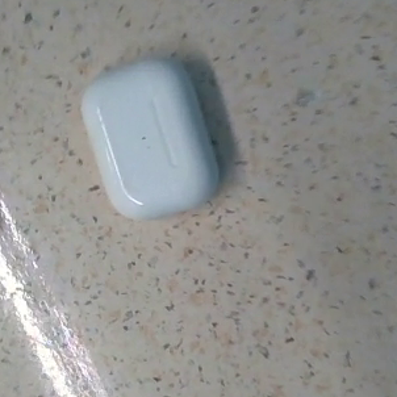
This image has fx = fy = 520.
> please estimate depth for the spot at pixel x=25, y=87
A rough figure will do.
22 centimetres
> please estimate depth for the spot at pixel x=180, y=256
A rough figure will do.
22 centimetres
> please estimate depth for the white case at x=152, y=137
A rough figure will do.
20 centimetres
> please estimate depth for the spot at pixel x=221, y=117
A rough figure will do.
21 centimetres
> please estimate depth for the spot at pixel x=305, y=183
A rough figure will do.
21 centimetres
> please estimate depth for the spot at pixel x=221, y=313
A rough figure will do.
22 centimetres
